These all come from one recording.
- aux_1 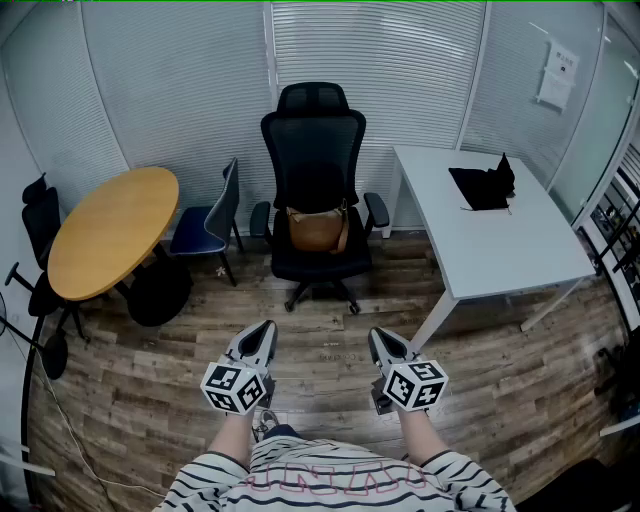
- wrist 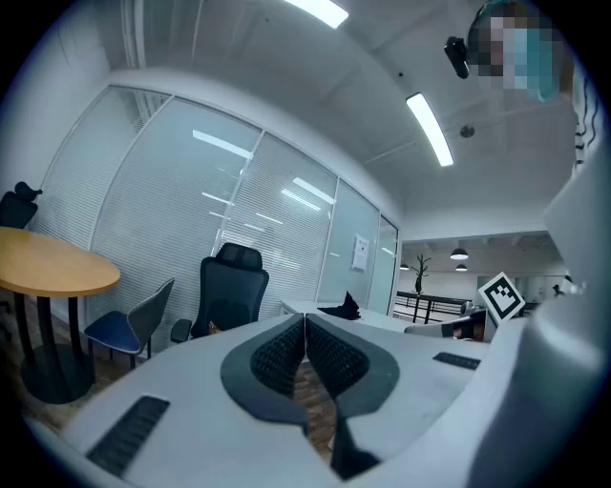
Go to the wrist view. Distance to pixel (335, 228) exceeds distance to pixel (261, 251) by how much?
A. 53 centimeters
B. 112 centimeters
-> A.
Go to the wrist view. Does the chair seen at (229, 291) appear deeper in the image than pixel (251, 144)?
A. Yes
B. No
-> B.
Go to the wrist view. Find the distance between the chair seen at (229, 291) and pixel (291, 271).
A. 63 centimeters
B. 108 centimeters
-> A.
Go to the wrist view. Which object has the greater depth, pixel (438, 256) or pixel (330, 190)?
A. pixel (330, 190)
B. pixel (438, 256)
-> B.
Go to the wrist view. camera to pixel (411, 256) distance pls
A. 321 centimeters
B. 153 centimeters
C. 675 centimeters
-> A.
